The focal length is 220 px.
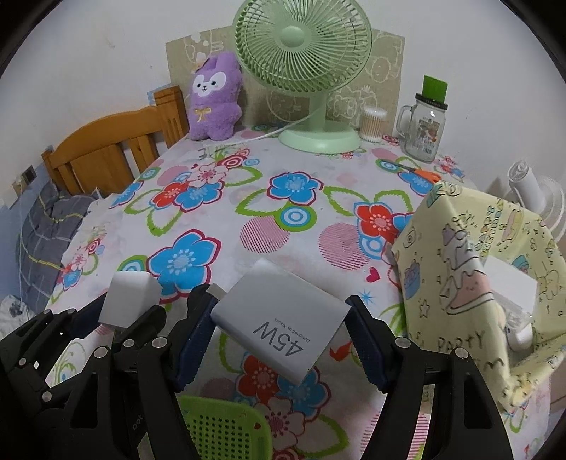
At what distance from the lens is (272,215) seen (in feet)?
0.84

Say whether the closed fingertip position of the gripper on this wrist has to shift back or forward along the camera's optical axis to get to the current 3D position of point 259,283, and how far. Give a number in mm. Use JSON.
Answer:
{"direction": "back", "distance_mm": 21}

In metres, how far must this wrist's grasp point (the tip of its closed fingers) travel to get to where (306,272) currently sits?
0.07

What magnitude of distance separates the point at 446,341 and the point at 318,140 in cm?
37.0

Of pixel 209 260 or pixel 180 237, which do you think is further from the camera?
pixel 180 237

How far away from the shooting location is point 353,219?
24.7 centimetres

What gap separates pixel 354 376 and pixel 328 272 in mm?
98

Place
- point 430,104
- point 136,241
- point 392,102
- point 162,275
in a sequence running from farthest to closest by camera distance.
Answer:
1. point 392,102
2. point 430,104
3. point 136,241
4. point 162,275

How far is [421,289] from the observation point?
135 mm

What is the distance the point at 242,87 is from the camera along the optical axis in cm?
43.6

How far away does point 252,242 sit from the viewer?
227 mm

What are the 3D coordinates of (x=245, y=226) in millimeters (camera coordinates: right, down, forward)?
(-41, -18, 244)

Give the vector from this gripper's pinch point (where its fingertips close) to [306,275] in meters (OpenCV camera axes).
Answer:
(0.022, -0.006, 0.069)

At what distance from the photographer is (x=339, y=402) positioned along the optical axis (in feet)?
0.40

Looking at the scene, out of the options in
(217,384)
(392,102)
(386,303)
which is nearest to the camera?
(217,384)

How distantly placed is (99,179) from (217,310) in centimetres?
93.3

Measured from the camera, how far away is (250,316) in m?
0.10

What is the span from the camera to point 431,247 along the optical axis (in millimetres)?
127

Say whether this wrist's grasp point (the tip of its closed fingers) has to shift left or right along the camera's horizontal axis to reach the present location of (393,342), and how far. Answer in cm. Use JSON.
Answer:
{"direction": "right", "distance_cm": 4.3}

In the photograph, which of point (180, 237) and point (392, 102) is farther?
point (392, 102)

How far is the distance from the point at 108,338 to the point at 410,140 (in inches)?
22.61

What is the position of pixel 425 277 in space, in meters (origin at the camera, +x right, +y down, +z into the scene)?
(0.104, 0.026, 0.132)

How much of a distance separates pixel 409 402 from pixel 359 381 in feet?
0.35

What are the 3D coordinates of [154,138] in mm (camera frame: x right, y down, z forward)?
(-398, -326, 540)

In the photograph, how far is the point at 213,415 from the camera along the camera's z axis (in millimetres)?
110

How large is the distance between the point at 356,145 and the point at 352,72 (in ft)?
0.55

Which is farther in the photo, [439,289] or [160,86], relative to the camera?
[160,86]
